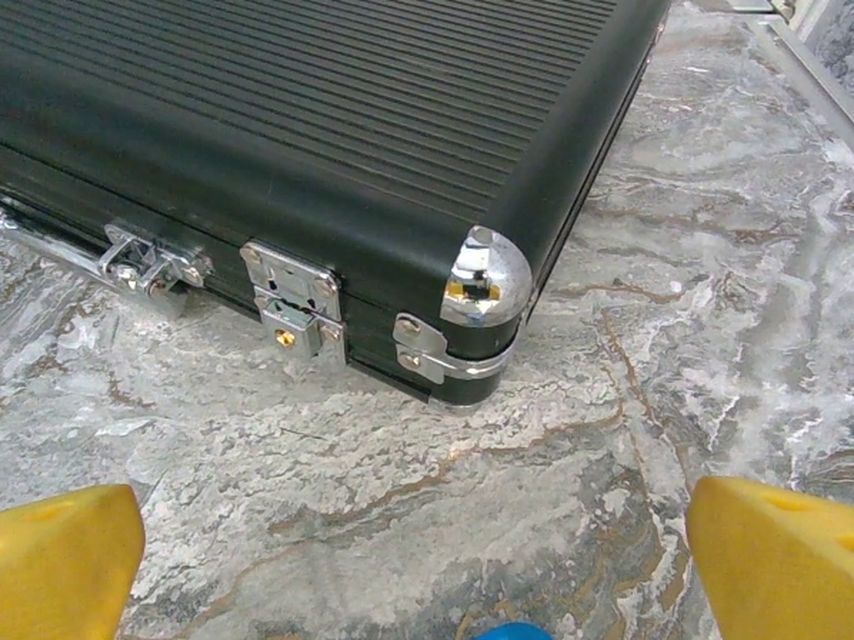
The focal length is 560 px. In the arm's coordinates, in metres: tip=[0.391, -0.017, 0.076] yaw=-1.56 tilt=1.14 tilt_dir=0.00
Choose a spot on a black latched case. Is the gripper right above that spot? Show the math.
Black latched case: pixel (353, 146)
Going straight down, the gripper lands at: (411, 592)
Gap right in the image ≈ -0.014 m
Gap up in the image ≈ 0.084 m
Image right, in the arm's axes = (cos(yaw), sin(yaw)) = (cos(-1.56), sin(-1.56)) = (0.011, -1.000)
Image up, in the arm's axes = (-sin(yaw), cos(yaw)) = (1.000, 0.011)
Move = gap right × image right + gap up × image up = -0.014 × (0.011, -1.000) + 0.084 × (1.000, 0.011) = (0.084, 0.015) m
New position = tip + move = (0.391, -0.017) + (0.084, 0.015) = (0.475, -0.002) m
Length of the move = √(0.084² + 0.015²) = 0.085 m
Lined up (within 0.02 m)? 0.085 ≥ 0.02, so no
